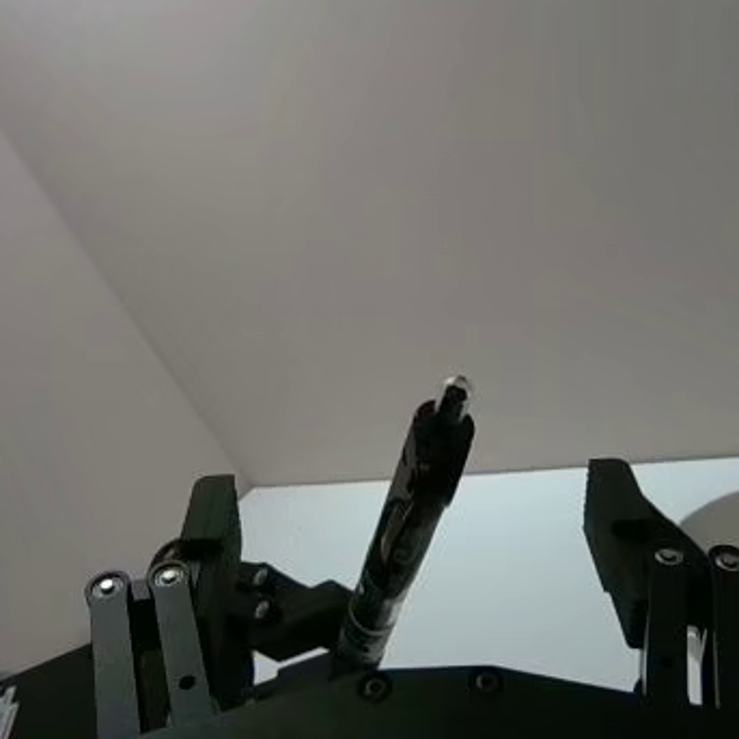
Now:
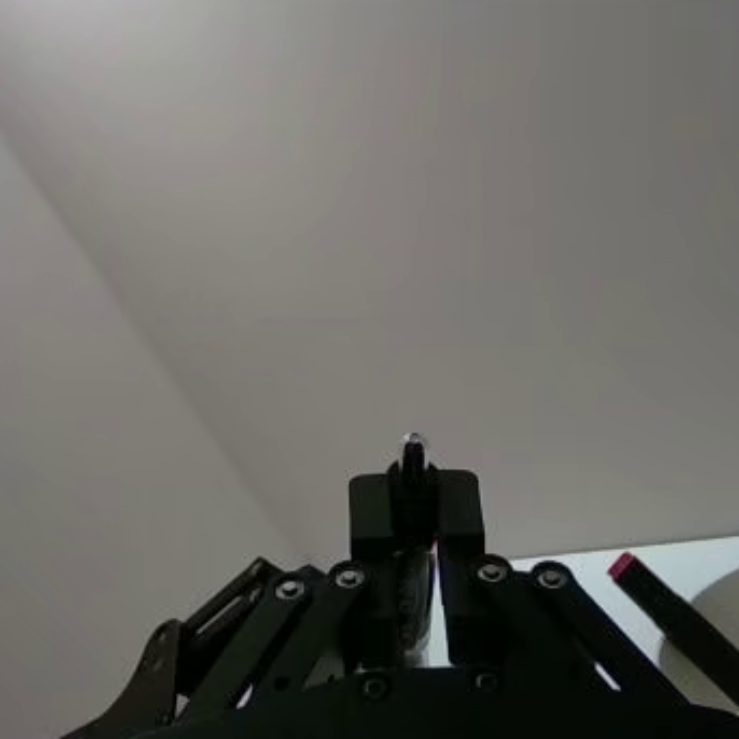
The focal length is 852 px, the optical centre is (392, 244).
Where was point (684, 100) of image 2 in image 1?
[702, 20]
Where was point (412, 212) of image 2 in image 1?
[394, 122]
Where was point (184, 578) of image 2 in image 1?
[126, 485]
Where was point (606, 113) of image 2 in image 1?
[617, 29]
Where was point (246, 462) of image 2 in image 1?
[191, 371]
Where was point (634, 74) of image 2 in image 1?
out of view
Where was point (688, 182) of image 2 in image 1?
[694, 107]
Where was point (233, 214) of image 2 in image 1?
[196, 113]
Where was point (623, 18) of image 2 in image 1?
out of view
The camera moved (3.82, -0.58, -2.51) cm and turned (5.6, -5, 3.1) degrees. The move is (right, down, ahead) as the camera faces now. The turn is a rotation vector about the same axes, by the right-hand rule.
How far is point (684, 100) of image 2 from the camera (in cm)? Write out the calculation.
Same point in image 1: (702, 20)
Lens distortion: small
Corrected for the turn = (702, 20) rotated by (-5.6, 5, -3.1) degrees = (771, 82)
Disparity in x = 771 - 684 = 87 px
Pixels from centre = 771 - 392 = 379 px
Depth = (focal length * move right - pixels from centre * move ahead) / disparity = (852 * 3.82 - 379 * (-2.51)) / 87 = (3254.64 - (-951.29)) / 87 = 4205.93 / 87 = 48.3 cm
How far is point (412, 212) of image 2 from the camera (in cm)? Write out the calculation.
Same point in image 1: (394, 122)
Lens distortion: small
Corrected for the turn = (394, 122) rotated by (-5.6, 5, -3.1) degrees = (464, 204)
Disparity in x = 464 - 412 = 52 px
Pixels from centre = 464 - 392 = 72 px
Depth = (focal length * move right - pixels from centre * move ahead) / disparity = (852 * 3.82 - 72 * (-2.51)) / 52 = (3254.64 - (-180.72)) / 52 = 3435.36 / 52 = 66.1 cm
